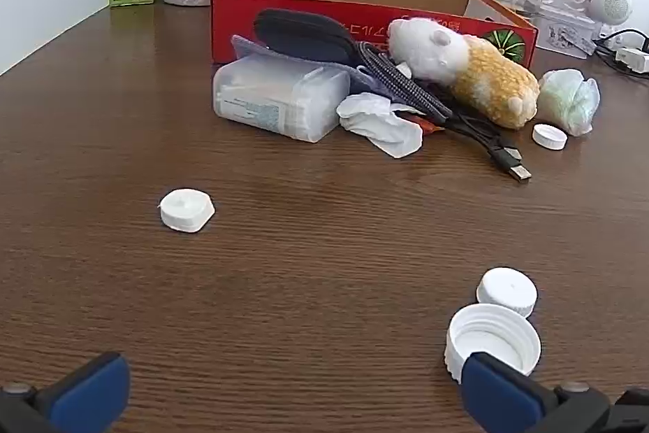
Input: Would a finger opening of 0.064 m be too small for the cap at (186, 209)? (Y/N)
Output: N
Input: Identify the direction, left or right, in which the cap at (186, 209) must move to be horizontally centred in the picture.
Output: right
